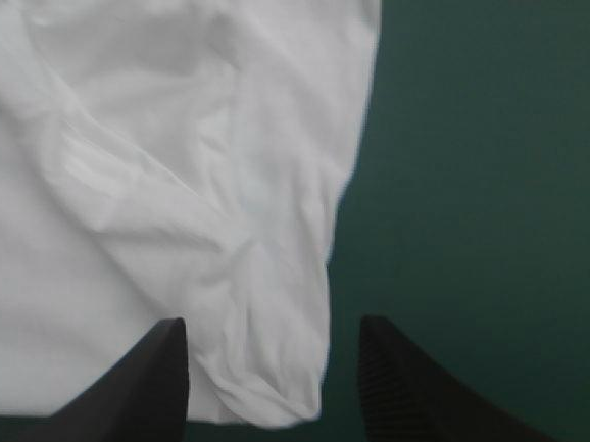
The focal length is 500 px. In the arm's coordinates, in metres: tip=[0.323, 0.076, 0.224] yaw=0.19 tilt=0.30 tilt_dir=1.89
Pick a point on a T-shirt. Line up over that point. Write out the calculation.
T-shirt: at (121, 225)
Spot straight below the gripper: (275, 264)
Offset right in the image ~ -0.080 m
Offset up in the image ~ 0.019 m
Image right, in the arm's axes = (cos(yaw), sin(yaw)) = (cos(0.19), sin(0.19)) = (0.982, 0.189)
Image up, in the arm's axes = (-sin(yaw), cos(yaw)) = (-0.189, 0.982)
Move = offset right * image right + offset up * image up = -0.080 * (0.982, 0.189) + 0.019 * (-0.189, 0.982) = (-0.082, 0.004) m
New position = tip + move = (0.323, 0.076) + (-0.082, 0.004) = (0.241, 0.080) m
Distance to move = sqrt((-0.082)**2 + 0.004**2) = 0.082 m
Lined up before moving (within 0.02 m)? 0.082 >= 0.02, so no
